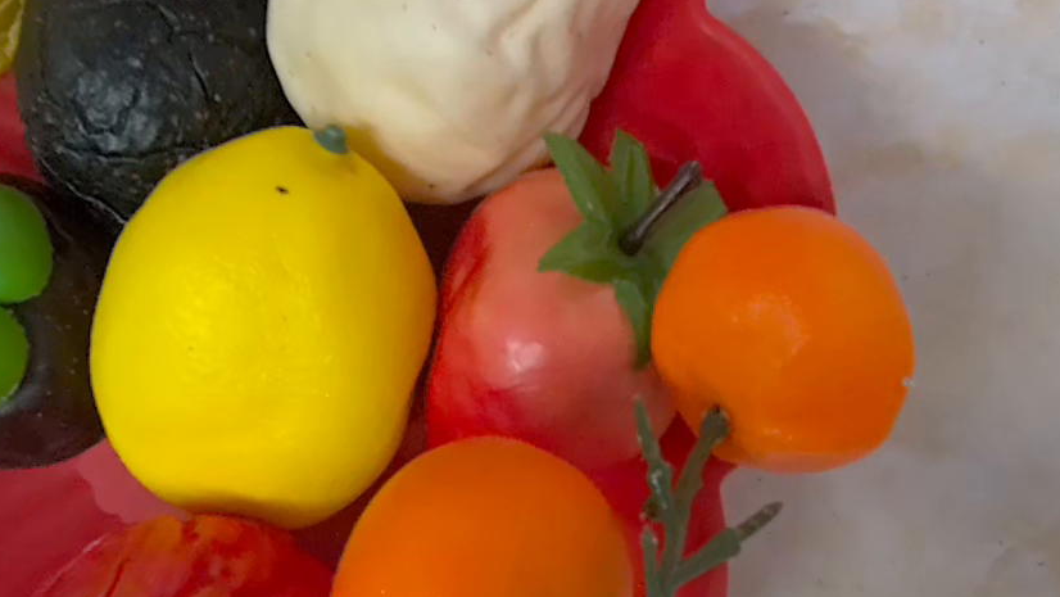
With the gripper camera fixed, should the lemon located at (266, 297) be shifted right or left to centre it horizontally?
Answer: Right
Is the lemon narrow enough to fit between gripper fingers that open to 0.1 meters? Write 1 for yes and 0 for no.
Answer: 1
